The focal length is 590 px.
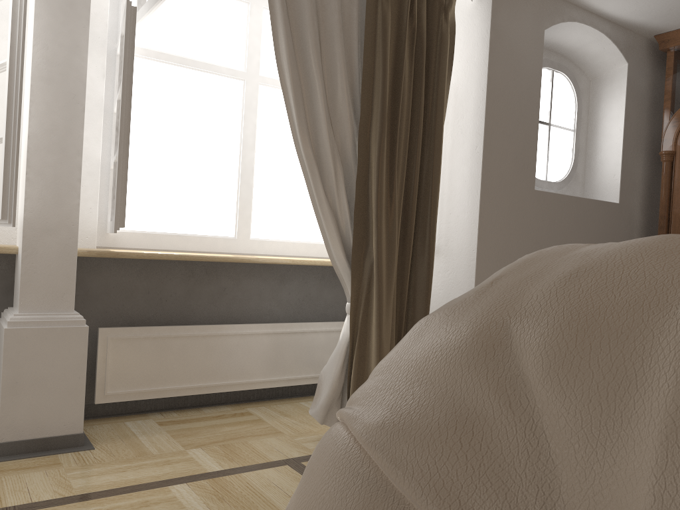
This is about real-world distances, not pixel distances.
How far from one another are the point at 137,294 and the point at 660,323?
2812 mm

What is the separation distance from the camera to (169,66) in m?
3.08

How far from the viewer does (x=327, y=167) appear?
263 centimetres

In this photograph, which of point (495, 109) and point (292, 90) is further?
point (495, 109)

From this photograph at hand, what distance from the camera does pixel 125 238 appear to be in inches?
117

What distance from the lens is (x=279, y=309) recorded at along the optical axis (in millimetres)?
3339

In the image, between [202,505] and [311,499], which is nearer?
[311,499]

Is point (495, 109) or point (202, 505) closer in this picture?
point (202, 505)

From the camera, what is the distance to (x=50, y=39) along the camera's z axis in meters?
2.31

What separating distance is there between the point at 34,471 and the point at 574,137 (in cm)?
338

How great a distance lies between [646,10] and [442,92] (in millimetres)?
1421

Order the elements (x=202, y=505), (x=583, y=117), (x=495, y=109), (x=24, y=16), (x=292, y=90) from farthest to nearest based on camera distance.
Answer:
1. (x=583, y=117)
2. (x=495, y=109)
3. (x=292, y=90)
4. (x=24, y=16)
5. (x=202, y=505)

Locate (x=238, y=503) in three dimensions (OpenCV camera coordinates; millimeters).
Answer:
(-341, 829, 1969)

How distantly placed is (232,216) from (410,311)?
1.17 meters

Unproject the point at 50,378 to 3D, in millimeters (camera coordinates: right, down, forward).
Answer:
(-1138, 487, 2317)

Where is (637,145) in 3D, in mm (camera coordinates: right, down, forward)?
(1859, -688, 3685)

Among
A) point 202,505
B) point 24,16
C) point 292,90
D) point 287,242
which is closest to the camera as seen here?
point 202,505

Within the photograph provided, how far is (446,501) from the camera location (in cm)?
35

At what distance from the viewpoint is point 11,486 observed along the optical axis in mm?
1994

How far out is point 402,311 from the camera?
2.86 metres

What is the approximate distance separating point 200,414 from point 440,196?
5.51ft

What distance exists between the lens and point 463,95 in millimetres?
3047

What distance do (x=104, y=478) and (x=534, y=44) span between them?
2.85 m
